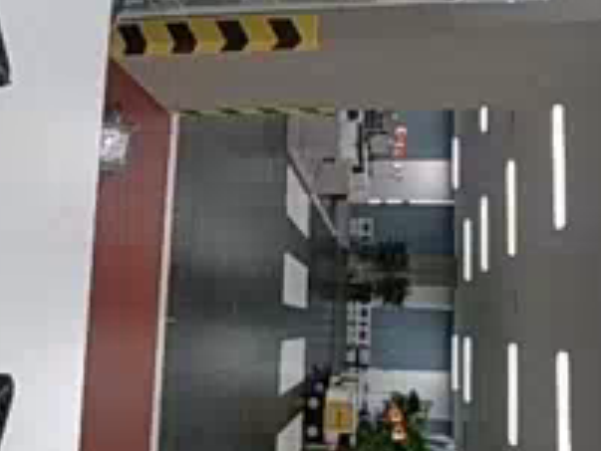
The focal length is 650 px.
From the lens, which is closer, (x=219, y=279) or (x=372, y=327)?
(x=219, y=279)

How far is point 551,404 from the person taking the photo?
6.623m

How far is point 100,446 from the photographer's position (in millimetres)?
2508

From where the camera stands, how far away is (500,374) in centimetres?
919.7

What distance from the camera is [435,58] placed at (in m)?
2.408

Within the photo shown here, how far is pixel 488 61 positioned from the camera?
2.417m

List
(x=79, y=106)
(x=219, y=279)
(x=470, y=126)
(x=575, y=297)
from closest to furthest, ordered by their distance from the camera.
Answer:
(x=79, y=106), (x=219, y=279), (x=575, y=297), (x=470, y=126)

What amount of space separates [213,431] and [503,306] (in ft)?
20.093

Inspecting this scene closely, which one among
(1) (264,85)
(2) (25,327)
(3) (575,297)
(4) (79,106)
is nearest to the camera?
(2) (25,327)

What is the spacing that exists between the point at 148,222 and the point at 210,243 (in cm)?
109.7

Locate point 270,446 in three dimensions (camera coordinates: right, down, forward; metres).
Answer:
(-0.294, 2.100, 6.139)

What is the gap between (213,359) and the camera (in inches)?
162.79

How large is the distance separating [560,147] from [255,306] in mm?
3401

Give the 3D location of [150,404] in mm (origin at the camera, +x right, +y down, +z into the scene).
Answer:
(-712, 850, 3031)

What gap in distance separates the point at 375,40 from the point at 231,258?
2.609m

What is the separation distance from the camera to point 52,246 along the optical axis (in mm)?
484

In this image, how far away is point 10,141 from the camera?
1.420 feet

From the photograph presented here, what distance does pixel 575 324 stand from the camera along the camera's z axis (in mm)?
5935

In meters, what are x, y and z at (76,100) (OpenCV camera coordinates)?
(-0.183, -0.102, 0.516)

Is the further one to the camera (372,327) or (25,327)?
(372,327)

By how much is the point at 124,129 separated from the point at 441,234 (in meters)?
11.264

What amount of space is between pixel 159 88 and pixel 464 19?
128.7 centimetres

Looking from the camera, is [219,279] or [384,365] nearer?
[219,279]
